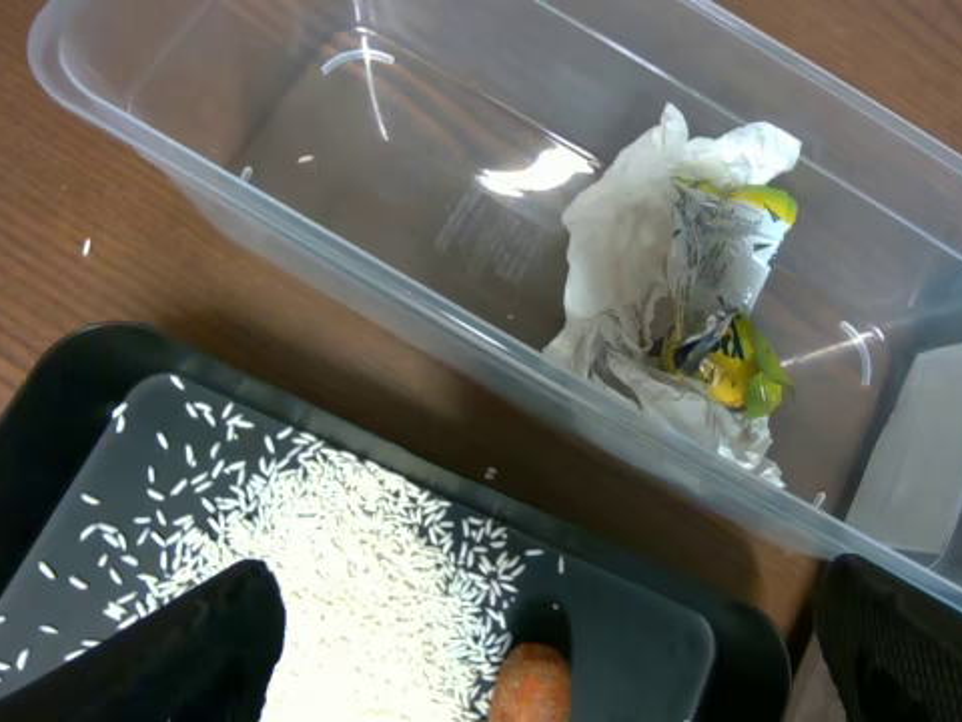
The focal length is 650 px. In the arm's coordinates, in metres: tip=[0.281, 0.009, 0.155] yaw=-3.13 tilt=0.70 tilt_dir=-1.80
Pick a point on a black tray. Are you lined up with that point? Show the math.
Black tray: at (648, 632)
Where the gripper would land if lowered vertically: (459, 541)
Offset right in the picture ≈ 0.076 m
Offset up in the picture ≈ -0.036 m
Picture right, in the arm's axes = (cos(yaw), sin(yaw)) = (cos(-3.13), sin(-3.13)) = (-1.000, -0.012)
Picture up, in the arm's axes = (-sin(yaw), cos(yaw)) = (0.012, -1.000)
Move = offset right * picture right + offset up * picture up = 0.076 * (-1.000, -0.012) + (-0.036) * (0.012, -1.000) = (-0.076, 0.035) m
Goal = tip + move = (0.281, 0.009) + (-0.076, 0.035) = (0.205, 0.044) m
Length of the move = sqrt((-0.076)^2 + 0.035^2) = 0.084 m
Lined up (within 0.02 m)? 0.084 >= 0.02, so no
